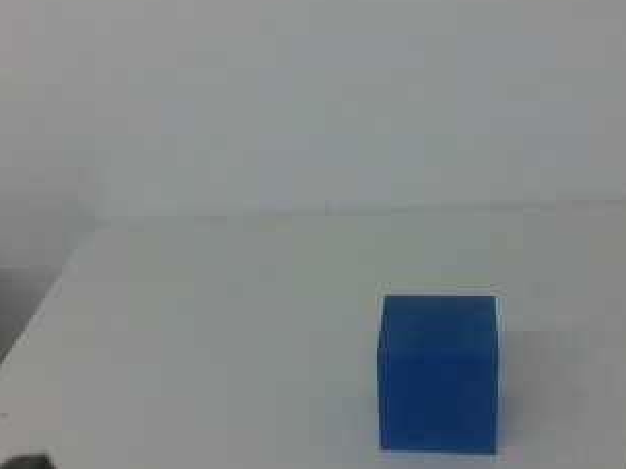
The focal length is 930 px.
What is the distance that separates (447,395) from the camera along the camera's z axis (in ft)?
1.283

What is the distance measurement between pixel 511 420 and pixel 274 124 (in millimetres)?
288

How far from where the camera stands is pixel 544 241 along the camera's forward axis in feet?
1.948

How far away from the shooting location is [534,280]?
54.6 centimetres

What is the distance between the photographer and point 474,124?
0.624 metres

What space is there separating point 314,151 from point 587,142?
0.602 ft

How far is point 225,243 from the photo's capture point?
24.87 inches

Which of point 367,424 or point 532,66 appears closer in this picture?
point 367,424

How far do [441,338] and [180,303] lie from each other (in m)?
0.213

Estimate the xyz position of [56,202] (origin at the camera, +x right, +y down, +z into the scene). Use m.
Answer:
(-0.182, -0.023, 0.669)

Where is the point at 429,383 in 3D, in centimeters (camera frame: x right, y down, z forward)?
(4.9, 6.3, 39.0)

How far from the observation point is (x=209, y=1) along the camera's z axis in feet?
1.967

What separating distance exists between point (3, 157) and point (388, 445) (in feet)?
1.245

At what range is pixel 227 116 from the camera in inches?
24.90

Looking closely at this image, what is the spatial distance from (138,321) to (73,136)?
0.558 ft

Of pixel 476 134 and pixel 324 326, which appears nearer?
pixel 324 326

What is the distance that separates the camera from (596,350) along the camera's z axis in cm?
47.3

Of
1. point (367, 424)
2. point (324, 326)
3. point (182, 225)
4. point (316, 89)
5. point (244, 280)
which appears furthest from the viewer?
point (182, 225)

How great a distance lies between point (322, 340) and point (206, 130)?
20.1 cm

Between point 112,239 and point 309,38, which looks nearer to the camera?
point 309,38

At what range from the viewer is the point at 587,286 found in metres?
0.535

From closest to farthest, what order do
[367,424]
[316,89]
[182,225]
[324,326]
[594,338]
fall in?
[367,424] → [594,338] → [324,326] → [316,89] → [182,225]

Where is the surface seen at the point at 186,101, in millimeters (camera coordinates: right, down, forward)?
(-85, -89, 630)
